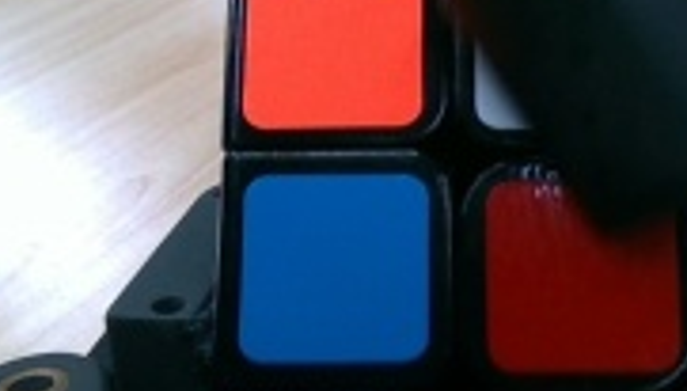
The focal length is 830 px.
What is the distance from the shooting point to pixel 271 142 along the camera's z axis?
0.242ft

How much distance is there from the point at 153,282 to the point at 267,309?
16 millimetres

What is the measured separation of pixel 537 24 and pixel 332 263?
0.029 m

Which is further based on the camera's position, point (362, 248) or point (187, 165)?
point (187, 165)

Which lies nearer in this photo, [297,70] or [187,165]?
[297,70]

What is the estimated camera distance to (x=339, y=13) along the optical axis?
0.074m

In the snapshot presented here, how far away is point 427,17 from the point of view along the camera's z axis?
0.238ft

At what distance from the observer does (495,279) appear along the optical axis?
2.70 inches

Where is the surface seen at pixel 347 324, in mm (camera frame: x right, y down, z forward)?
(1, 11, 70)

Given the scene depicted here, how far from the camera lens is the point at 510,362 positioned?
2.68 inches

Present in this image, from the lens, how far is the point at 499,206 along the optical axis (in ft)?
0.225

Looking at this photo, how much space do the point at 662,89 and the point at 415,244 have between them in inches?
1.02

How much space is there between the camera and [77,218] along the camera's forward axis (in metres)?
0.299

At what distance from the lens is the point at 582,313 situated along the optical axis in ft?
0.220

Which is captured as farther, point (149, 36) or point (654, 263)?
point (149, 36)

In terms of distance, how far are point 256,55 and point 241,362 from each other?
1.06 inches

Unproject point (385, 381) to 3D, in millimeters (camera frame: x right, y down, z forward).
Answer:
(4, 16, 70)

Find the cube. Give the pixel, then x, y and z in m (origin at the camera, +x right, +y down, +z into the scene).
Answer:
[556, 313], at (0.018, 0.010, 0.067)
